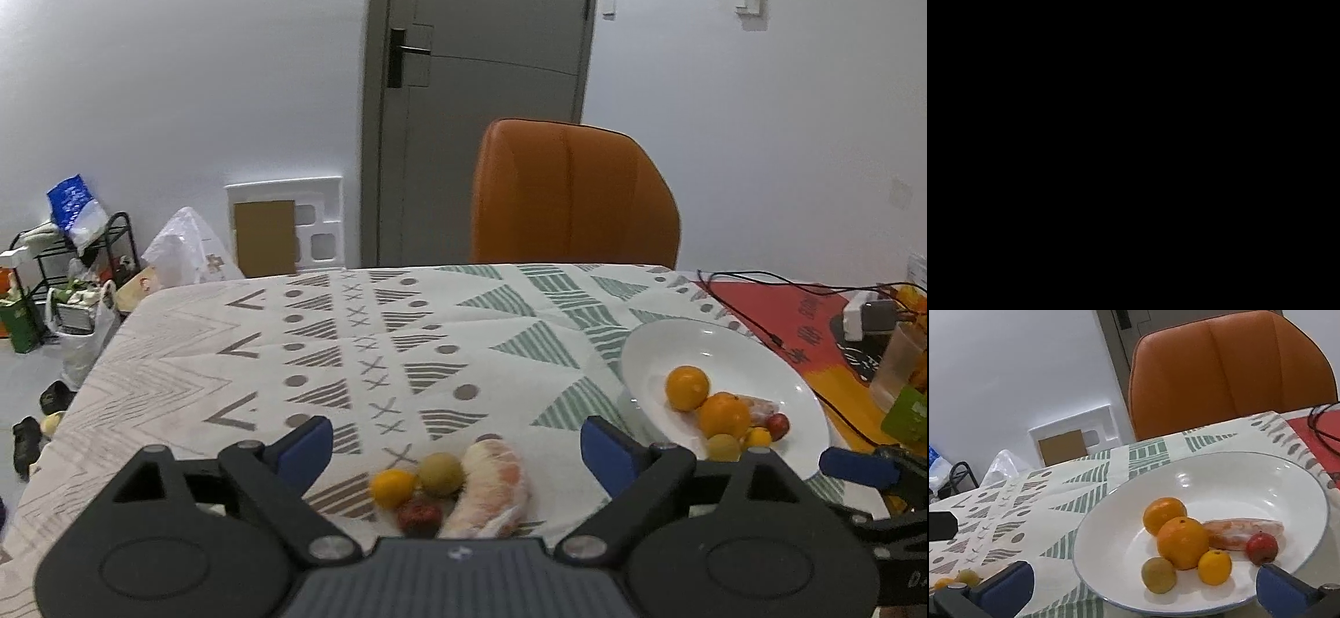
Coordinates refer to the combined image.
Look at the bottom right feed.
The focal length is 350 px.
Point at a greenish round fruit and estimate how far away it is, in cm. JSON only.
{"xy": [1158, 575], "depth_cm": 24.2}
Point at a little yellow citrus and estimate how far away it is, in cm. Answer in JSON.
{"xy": [1214, 567], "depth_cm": 23.4}
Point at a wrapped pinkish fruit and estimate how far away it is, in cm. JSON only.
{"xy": [1241, 533], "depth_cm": 25.7}
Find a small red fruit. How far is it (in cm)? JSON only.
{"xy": [1262, 548], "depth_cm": 23.4}
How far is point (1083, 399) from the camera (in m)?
1.730
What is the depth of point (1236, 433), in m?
0.482
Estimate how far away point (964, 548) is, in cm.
39.5
